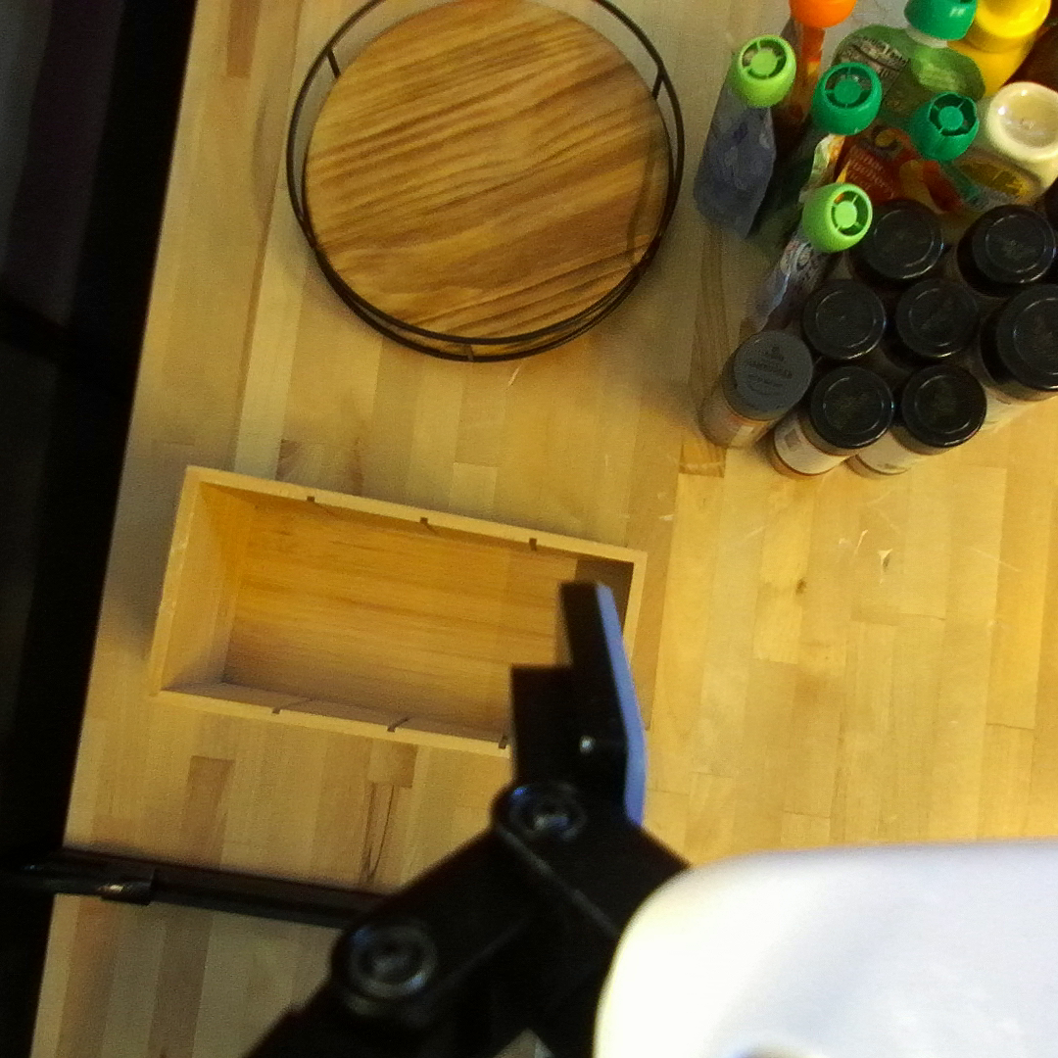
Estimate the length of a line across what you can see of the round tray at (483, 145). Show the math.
Actual span ≈ 24.7 cm
Edge pixels: (287, 180), (680, 180)
Span in pixels = 680 − 287 = 393 px
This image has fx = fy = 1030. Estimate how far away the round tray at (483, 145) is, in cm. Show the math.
Depth = focal length × actual span ÷ span in pixels = 1030 × 24.7 ÷ 393 = 64.7 cm
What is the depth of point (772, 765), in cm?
62.0
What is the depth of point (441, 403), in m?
0.66
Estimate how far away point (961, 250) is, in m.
0.55
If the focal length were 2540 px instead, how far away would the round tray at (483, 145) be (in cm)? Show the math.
Depth = focal length × actual span ÷ span in pixels = 2540 × 24.7 ÷ 393 = 159.6 cm
